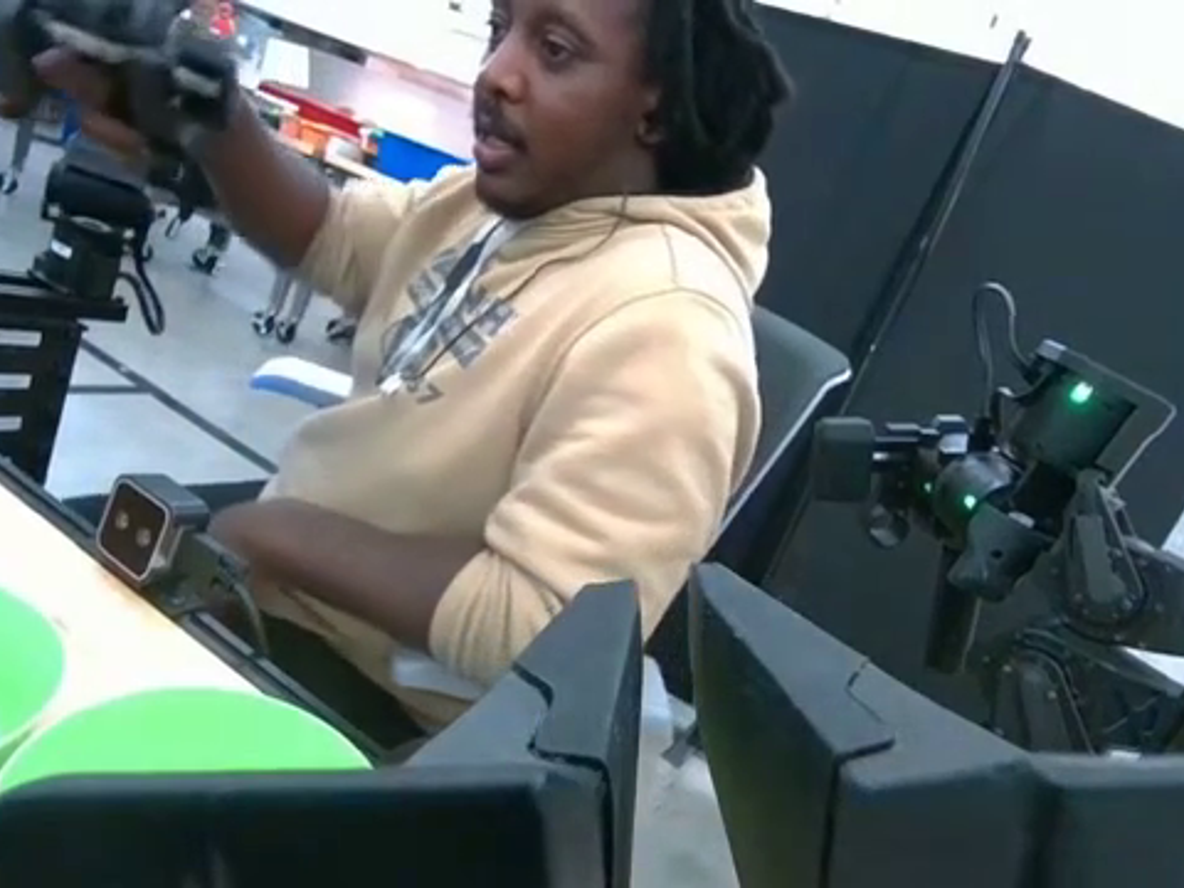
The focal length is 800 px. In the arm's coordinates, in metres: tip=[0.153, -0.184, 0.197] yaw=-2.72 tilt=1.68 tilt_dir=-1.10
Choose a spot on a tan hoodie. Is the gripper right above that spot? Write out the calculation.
Tan hoodie: at (593, 445)
Spot straight below the gripper: below the image
Gap right in the image ≈ 0.017 m
Gap up in the image ≈ 0.352 m
Image right, in the arm's axes = (cos(yaw), sin(yaw)) = (cos(-2.72), sin(-2.72)) = (-0.912, -0.409)
Image up, in the arm's axes = (-sin(yaw), cos(yaw)) = (0.409, -0.912)
Move = gap right · image right + gap up · image up = 0.017 · (-0.912, -0.409) + 0.352 · (0.409, -0.912) = (0.128, -0.328) m
Target = tip + move = (0.153, -0.184) + (0.128, -0.328) = (0.281, -0.512) m
Distance to move = √(0.128² + (-0.328)²) = 0.352 m
Lined up (within 0.02 m)? 0.352 ≥ 0.02, so no
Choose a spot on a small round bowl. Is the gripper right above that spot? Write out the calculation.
Small round bowl: at (171, 728)
Spot straight below the gripper: below the image
Gap right in the image ≈ -0.111 m
Gap up in the image ≈ 0.167 m
Image right, in the arm's axes = (cos(yaw), sin(yaw)) = (cos(-2.72), sin(-2.72)) = (-0.912, -0.409)
Image up, in the arm's axes = (-sin(yaw), cos(yaw)) = (0.409, -0.912)
Move = gap right · image right + gap up · image up = -0.111 · (-0.912, -0.409) + 0.167 · (0.409, -0.912) = (0.170, -0.107) m
Target = tip + move = (0.153, -0.184) + (0.170, -0.107) = (0.323, -0.291) m
Distance to move = √(0.170² + (-0.107)²) = 0.201 m
Lined up (within 0.02 m)? 0.201 ≥ 0.02, so no
